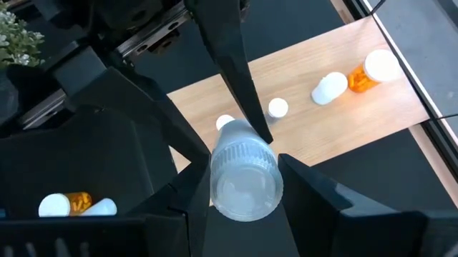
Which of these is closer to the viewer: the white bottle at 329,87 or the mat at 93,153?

the white bottle

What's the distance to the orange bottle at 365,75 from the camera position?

32.7cm

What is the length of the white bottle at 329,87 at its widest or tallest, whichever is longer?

6.3cm

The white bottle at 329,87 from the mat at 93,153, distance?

41.9cm

